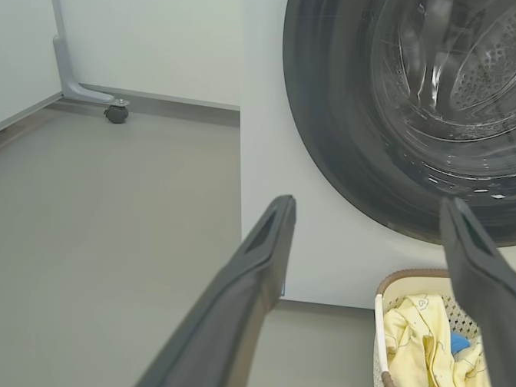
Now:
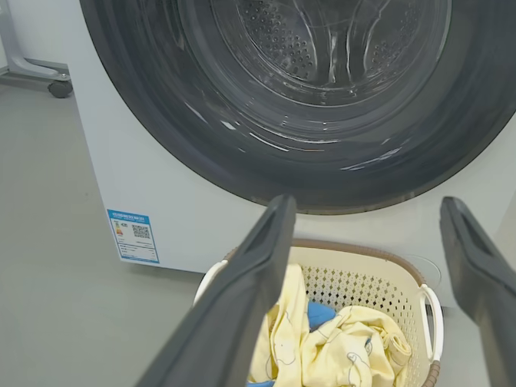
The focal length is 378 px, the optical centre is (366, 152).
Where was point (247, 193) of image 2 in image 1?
[404, 228]
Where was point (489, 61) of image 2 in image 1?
out of view
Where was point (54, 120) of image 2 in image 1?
[119, 147]
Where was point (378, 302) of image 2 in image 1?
hidden
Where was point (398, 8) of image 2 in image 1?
out of view
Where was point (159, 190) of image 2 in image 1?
[307, 225]
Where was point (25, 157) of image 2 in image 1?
[104, 187]
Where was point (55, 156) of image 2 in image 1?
[134, 185]
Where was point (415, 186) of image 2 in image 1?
out of view
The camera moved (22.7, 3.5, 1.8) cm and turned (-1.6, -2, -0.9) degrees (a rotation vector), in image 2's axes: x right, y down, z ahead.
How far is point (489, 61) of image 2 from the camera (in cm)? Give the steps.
Match in image 1: out of view, so can't triangulate
Estimated depth ≈ 38.8 cm
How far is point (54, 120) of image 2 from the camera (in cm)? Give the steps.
Match in image 1: (119, 147)
Lens distortion: too large to triangulate
Estimated depth ≈ 101.1 cm
